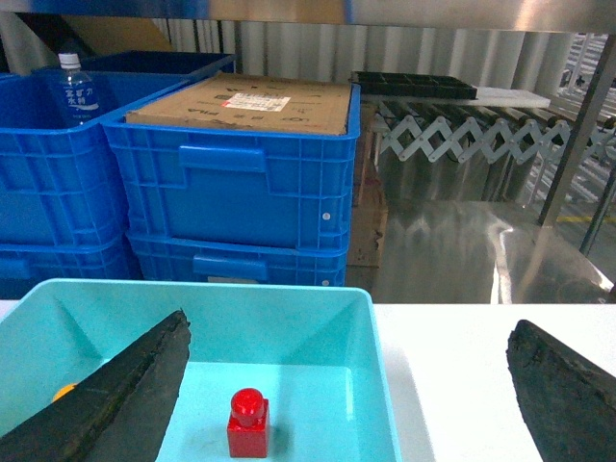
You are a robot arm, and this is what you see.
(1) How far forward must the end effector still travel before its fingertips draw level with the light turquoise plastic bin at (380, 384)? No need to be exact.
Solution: Roughly 11 cm.
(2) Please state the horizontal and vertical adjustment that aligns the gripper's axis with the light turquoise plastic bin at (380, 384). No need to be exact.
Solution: Right by 4 cm; down by 16 cm.
